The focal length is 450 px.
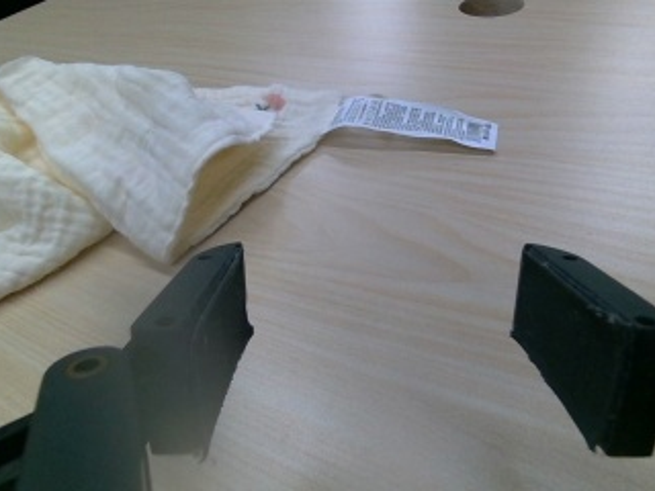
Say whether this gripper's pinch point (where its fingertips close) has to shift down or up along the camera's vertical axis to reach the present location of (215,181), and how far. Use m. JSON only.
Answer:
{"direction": "up", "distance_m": 0.035}

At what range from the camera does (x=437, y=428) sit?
0.427 ft

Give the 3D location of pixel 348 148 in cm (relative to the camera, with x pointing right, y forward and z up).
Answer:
(1.2, 23.7, 5.2)

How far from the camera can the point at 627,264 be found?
158mm

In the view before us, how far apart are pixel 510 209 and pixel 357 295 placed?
0.253ft

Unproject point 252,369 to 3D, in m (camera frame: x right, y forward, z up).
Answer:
(-0.026, 0.154, -0.043)

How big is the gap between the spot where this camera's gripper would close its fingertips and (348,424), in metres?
0.05

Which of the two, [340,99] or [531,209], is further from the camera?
[340,99]

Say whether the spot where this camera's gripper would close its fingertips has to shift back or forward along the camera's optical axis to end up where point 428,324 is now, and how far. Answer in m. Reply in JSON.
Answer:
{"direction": "forward", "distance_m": 0.043}

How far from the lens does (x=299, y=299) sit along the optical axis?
0.17 meters

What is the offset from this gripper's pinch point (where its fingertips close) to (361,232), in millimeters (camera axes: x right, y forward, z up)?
(2, 80, 12)

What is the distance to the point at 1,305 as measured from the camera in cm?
19.4

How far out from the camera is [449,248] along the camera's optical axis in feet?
0.58

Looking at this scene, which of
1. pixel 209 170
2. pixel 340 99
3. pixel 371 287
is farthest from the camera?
pixel 340 99

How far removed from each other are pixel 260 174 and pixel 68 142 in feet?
0.29

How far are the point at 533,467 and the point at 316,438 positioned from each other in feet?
0.20

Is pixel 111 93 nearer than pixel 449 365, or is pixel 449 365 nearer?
pixel 449 365

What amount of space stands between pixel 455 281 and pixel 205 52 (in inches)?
11.93

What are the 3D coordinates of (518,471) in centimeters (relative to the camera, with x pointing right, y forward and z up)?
(5.2, 11.9, -6.1)

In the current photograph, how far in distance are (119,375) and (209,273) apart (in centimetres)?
2.8

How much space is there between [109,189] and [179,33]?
0.900 ft

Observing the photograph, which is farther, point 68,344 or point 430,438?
point 68,344

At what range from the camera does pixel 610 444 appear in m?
0.07

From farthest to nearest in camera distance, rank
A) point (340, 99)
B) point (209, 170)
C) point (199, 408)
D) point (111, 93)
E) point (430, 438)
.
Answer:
point (340, 99)
point (111, 93)
point (209, 170)
point (430, 438)
point (199, 408)

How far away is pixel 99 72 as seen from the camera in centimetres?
22.0

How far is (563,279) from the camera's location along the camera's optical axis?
76 mm

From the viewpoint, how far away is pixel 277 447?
5.28 inches
